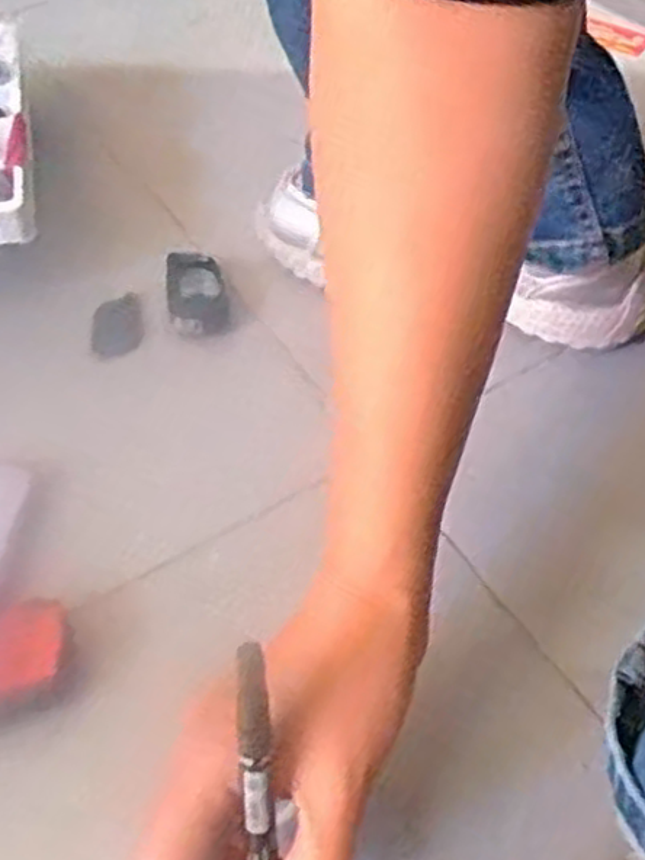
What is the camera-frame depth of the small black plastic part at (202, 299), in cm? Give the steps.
Opposite edges: (198, 252), (198, 337)
Real size parallel to the image plane ≈ 5.1 cm
Size in pixels = 337 − 252 = 85 px
Focal length ≈ 930 px
Depth = focal length × real size ÷ size in pixels = 930 × 5.1 ÷ 85 = 55.8 cm
